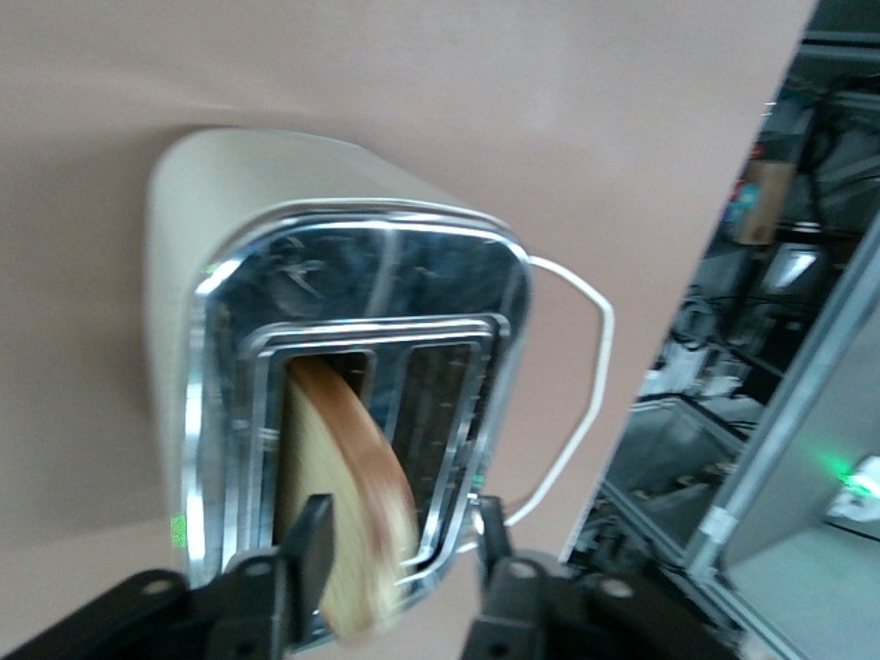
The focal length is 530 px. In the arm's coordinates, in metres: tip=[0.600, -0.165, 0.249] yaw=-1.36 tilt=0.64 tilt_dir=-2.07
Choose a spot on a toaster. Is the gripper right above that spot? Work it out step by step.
Toaster: at (208, 234)
Going straight down, the gripper lands at: (373, 472)
Offset right in the picture ~ -0.028 m
Offset up in the picture ~ 0.071 m
Picture right, in the arm's axes = (cos(yaw), sin(yaw)) = (cos(-1.36), sin(-1.36)) = (0.209, -0.978)
Picture up, in the arm's axes = (-sin(yaw), cos(yaw)) = (0.978, 0.209)
Move = offset right * picture right + offset up * picture up = -0.028 * (0.209, -0.978) + 0.071 * (0.978, 0.209) = (0.064, 0.042) m
New position = tip + move = (0.600, -0.165) + (0.064, 0.042) = (0.664, -0.123) m
Distance to move = sqrt(0.064**2 + 0.042**2) = 0.077 m
Lined up (within 0.02 m)? 0.077 >= 0.02, so no
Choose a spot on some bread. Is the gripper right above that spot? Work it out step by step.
Bread: at (351, 481)
Going straight down, the gripper lands at: (373, 472)
Offset right in the picture ~ -0.007 m
Offset up in the picture ~ -0.001 m
Picture right, in the arm's axes = (cos(yaw), sin(yaw)) = (cos(-1.36), sin(-1.36)) = (0.209, -0.978)
Picture up, in the arm's axes = (-sin(yaw), cos(yaw)) = (0.978, 0.209)
Move = offset right * picture right + offset up * picture up = -0.007 * (0.209, -0.978) + (-0.001) * (0.978, 0.209) = (-0.002, 0.007) m
New position = tip + move = (0.600, -0.165) + (-0.002, 0.007) = (0.598, -0.158) m
Distance to move = sqrt((-0.002)**2 + 0.007**2) = 0.007 m
Lined up (within 0.02 m)? 0.007 < 0.02, so yes
